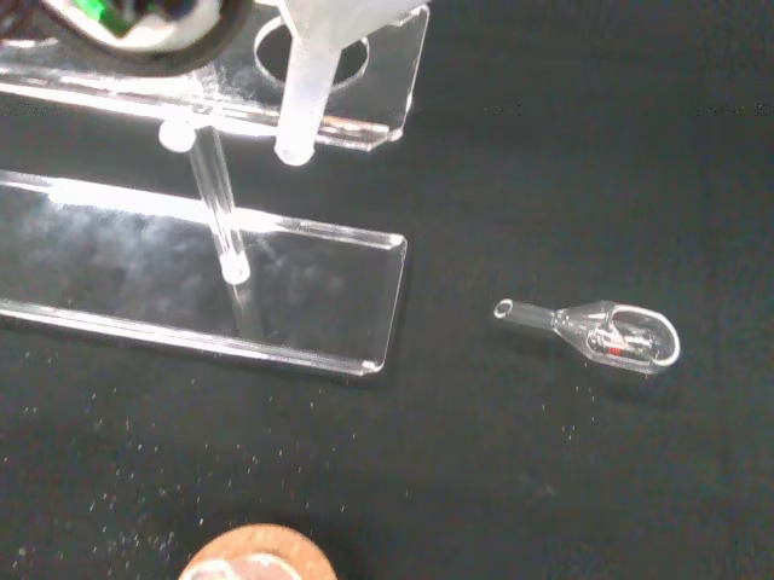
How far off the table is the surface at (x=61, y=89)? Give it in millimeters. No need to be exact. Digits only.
180
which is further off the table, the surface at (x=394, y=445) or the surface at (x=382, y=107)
surface at (x=382, y=107)
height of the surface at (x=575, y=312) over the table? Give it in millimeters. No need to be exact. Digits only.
17
